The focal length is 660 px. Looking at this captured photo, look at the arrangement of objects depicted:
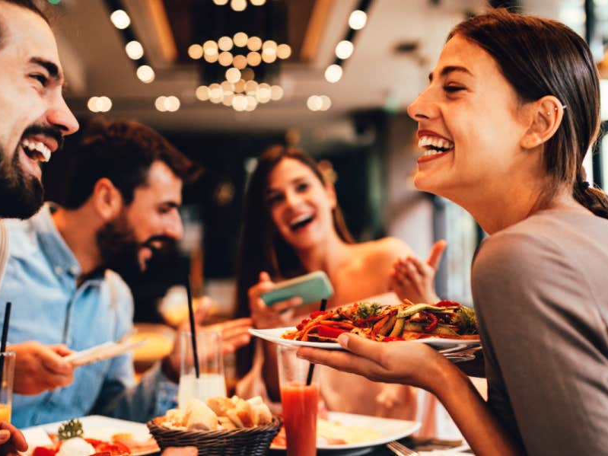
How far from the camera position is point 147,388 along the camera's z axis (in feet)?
8.41

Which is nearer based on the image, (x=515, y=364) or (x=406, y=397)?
(x=515, y=364)

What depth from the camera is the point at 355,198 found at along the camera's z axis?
12.5m

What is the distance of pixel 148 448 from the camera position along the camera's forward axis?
170cm

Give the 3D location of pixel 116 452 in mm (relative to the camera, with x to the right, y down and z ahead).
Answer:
(-447, 534, 1565)

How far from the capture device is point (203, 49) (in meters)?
6.06

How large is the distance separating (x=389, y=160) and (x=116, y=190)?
29.9 ft

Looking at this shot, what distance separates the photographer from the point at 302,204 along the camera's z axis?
10.7 feet

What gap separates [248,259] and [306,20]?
4.10 meters

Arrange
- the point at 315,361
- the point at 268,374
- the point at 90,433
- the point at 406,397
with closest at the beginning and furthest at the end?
1. the point at 315,361
2. the point at 90,433
3. the point at 406,397
4. the point at 268,374

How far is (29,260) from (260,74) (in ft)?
14.6

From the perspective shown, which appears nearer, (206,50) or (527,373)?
(527,373)

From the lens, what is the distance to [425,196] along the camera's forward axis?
37.9 ft

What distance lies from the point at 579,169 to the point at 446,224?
1041cm

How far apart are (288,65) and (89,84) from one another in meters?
3.00

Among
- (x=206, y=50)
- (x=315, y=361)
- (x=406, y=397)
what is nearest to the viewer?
(x=315, y=361)

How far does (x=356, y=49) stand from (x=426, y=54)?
2.80 feet

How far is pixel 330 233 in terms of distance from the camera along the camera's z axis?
3421 mm

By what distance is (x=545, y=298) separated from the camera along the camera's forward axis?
104 cm

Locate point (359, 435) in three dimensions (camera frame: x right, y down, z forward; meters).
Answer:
(0.15, 0.57, 1.81)

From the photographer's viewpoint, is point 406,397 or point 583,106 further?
point 406,397

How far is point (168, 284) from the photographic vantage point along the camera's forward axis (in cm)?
1154

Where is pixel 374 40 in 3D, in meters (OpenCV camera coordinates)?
(0.80, -2.14, 7.58)
